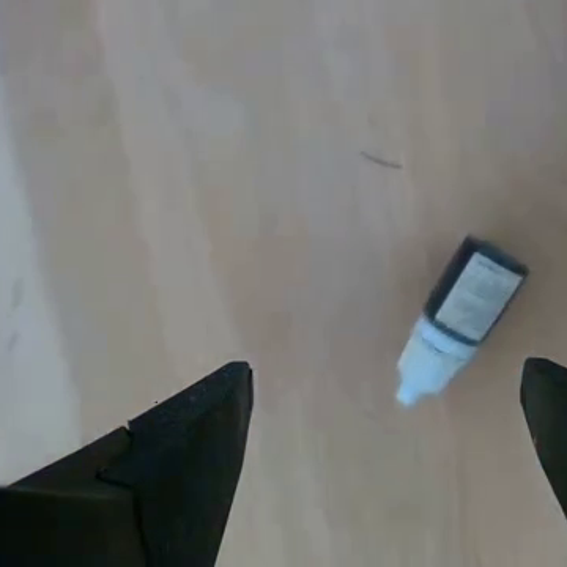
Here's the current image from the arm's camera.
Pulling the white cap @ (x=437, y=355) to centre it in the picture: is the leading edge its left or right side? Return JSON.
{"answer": "left"}
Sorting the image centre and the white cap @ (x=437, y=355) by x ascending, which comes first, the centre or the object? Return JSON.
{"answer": "the centre"}
